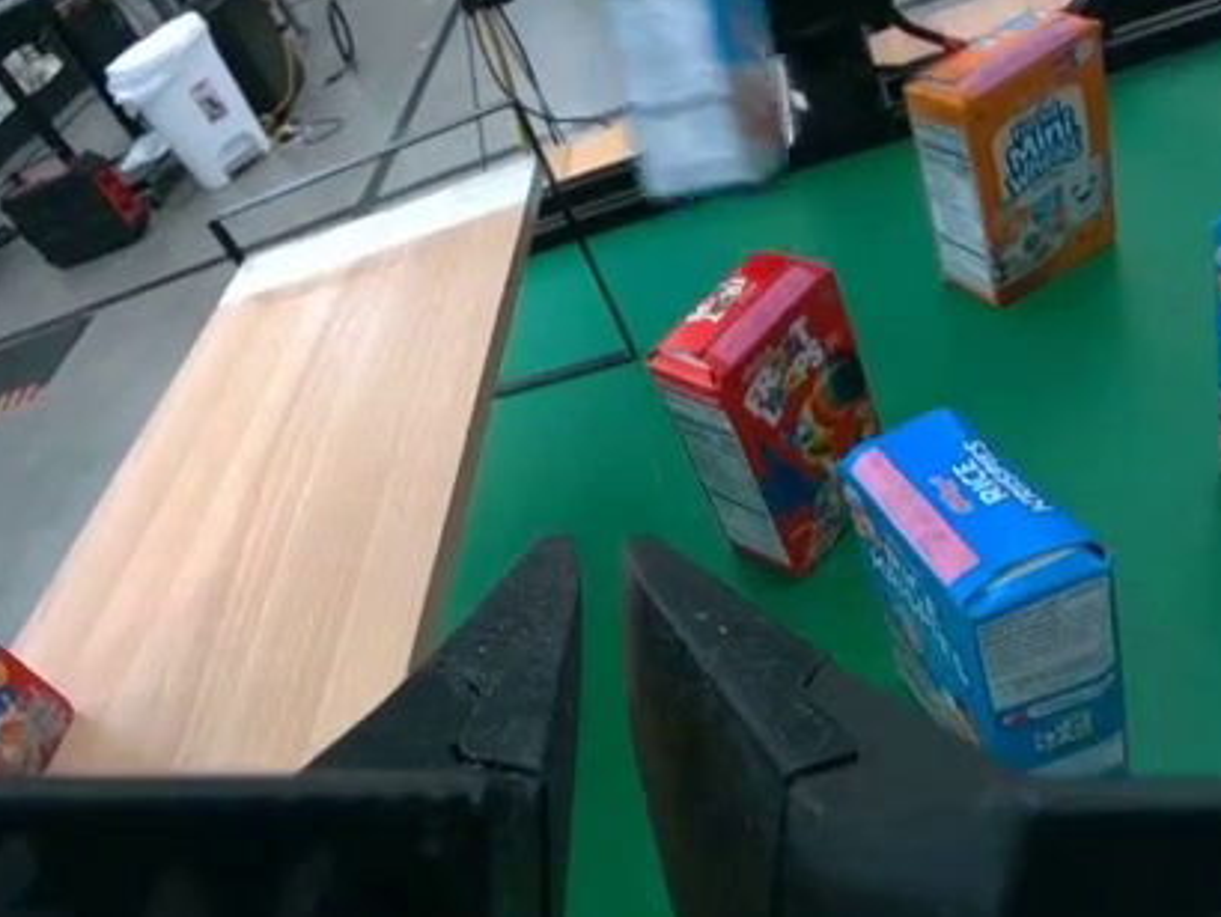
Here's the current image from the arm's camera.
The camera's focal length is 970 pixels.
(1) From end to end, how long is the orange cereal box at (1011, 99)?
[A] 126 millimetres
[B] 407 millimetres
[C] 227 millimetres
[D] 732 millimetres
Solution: [A] 126 millimetres
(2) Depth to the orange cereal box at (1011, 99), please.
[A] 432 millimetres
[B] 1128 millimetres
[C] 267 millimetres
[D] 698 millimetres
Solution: [A] 432 millimetres
